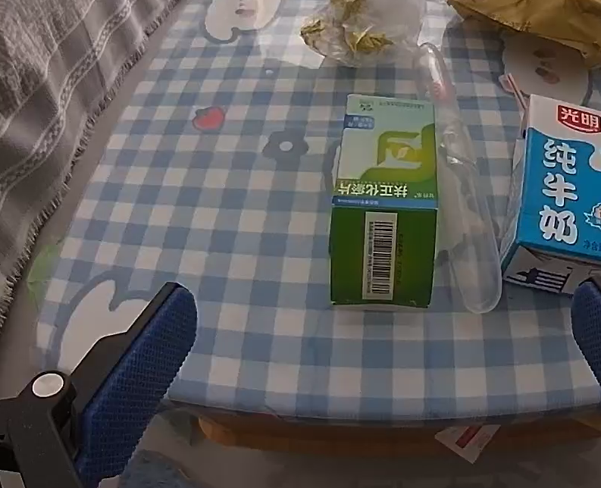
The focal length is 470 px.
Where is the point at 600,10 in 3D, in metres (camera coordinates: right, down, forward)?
(0.211, -0.161, 0.250)

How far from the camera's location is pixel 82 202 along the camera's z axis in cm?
29.3

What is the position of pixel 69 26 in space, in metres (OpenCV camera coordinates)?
(-0.527, -0.437, 0.851)

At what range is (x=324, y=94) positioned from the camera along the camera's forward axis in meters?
0.321

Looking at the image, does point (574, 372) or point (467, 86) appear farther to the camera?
point (467, 86)

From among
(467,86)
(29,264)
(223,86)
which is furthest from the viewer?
(29,264)

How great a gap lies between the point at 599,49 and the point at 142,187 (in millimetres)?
337

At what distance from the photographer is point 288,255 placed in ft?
0.841

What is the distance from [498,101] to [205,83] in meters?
0.222

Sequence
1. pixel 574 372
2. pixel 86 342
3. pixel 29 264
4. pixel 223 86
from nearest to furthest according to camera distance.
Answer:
pixel 574 372
pixel 86 342
pixel 223 86
pixel 29 264

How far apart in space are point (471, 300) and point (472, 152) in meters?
0.102

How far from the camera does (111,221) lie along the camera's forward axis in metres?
0.283

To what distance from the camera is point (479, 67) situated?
1.048 ft

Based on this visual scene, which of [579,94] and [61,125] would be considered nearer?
[579,94]

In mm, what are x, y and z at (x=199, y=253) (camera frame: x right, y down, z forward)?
(-58, 7, 264)

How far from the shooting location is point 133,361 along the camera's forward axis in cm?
8.9

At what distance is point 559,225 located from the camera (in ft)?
0.637

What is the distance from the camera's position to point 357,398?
0.211m

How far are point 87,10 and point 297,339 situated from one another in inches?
39.77

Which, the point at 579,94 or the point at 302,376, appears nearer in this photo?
the point at 302,376

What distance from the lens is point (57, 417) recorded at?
2.81 inches

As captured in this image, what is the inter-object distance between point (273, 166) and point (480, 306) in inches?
5.90

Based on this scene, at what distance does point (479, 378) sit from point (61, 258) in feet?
0.823
